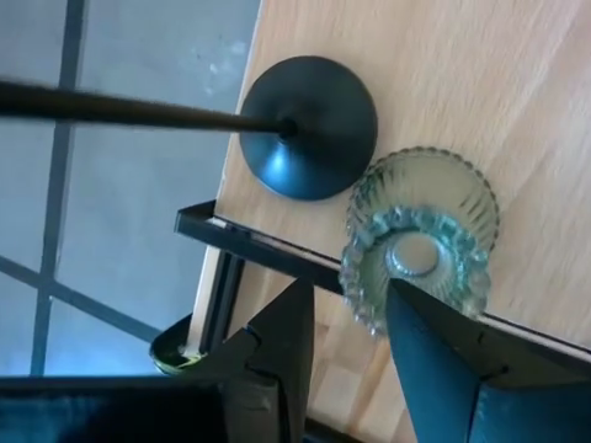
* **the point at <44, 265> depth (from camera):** 161.9 centimeters
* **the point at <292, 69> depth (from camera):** 18.5 centimeters
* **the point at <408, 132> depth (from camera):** 18.3 centimeters
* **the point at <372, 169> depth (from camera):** 18.6 centimeters
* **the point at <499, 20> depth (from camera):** 16.4 centimeters
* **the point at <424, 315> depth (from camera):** 7.9 centimeters
